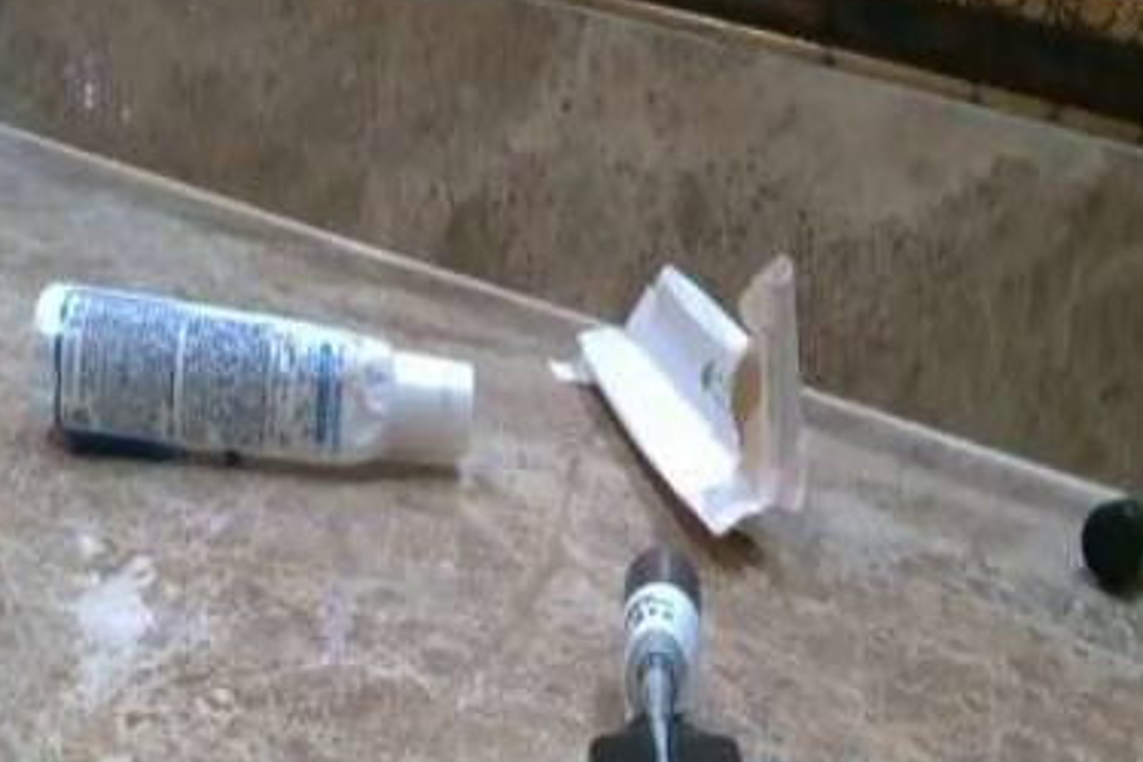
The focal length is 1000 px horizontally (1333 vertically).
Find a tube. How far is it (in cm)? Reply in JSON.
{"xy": [236, 376], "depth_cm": 32.1}
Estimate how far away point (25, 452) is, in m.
0.317
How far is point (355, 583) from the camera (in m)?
0.292
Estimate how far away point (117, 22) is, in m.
0.609
